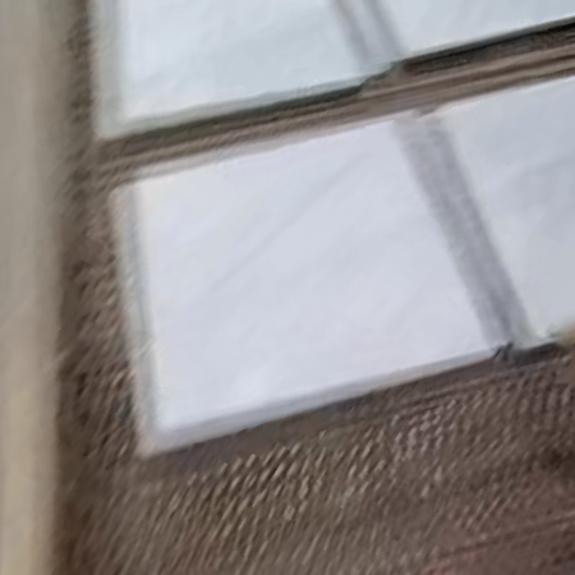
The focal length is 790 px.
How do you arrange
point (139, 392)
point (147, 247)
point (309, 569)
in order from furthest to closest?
point (147, 247)
point (139, 392)
point (309, 569)

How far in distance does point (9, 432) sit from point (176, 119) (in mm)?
381

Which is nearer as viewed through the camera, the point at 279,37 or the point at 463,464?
the point at 463,464

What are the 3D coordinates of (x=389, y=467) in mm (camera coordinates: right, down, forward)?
(81, 142, 633)

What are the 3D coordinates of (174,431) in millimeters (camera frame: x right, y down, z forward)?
(-93, 118, 675)

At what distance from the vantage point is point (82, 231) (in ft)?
2.659

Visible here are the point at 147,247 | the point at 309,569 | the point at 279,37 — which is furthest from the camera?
the point at 279,37

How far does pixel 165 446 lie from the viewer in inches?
26.23

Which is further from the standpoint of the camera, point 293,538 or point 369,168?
point 369,168

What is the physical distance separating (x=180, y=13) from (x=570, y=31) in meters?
0.486

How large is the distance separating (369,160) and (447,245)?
134 mm

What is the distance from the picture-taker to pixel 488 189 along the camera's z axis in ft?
2.500

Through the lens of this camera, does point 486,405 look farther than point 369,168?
No

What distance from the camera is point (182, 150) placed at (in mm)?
871

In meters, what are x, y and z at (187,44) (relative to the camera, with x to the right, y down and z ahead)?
(-0.127, -0.311, 1.009)

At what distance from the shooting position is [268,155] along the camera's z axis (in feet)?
2.718

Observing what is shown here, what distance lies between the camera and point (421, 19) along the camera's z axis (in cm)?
107.8

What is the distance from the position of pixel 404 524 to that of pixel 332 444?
3.35 inches

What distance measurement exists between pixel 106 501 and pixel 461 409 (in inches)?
11.51

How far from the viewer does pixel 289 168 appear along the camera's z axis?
2.686ft

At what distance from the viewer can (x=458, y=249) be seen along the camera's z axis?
0.735 m

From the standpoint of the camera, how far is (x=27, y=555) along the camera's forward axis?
23.65 inches

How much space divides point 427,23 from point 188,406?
0.675 metres
